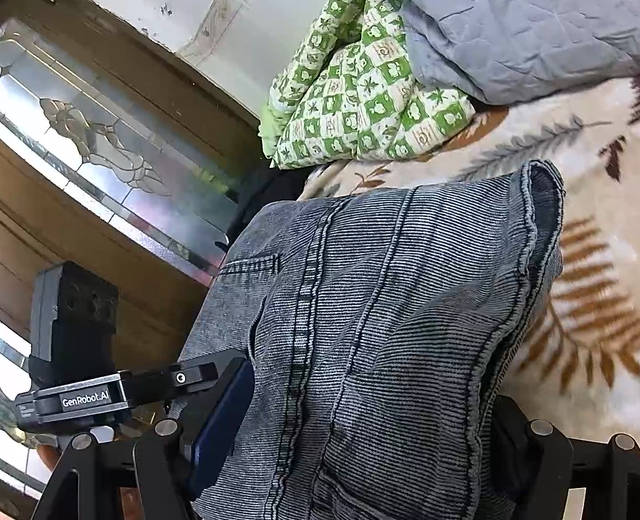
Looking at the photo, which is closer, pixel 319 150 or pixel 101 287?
pixel 101 287

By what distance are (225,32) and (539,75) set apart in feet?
3.20

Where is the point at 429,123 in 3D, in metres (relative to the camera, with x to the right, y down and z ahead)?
(0.146, -0.189, 0.393)

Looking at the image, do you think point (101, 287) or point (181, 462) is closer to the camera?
point (181, 462)

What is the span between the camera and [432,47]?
13.50 inches

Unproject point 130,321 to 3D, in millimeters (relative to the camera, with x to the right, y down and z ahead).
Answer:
(-544, 167, 788)

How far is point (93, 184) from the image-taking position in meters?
0.74

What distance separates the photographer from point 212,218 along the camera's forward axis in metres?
0.97

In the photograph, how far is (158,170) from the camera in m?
0.87

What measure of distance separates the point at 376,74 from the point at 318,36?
0.612ft

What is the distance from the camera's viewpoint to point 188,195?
928 millimetres

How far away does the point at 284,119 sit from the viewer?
615 mm

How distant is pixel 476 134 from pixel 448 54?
118 millimetres

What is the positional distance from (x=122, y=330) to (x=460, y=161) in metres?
0.90

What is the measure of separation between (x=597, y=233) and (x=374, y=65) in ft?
1.20

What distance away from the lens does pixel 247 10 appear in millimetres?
745

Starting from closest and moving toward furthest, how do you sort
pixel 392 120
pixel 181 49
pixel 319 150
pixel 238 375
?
pixel 238 375, pixel 392 120, pixel 319 150, pixel 181 49

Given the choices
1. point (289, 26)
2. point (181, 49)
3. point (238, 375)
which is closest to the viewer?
point (238, 375)

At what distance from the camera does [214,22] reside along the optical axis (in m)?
0.81

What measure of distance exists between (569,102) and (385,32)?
0.905 ft

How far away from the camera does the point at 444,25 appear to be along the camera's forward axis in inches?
11.48

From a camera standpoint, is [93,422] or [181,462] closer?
[181,462]

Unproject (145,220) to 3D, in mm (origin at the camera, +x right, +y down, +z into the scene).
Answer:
(-514, -119, 840)
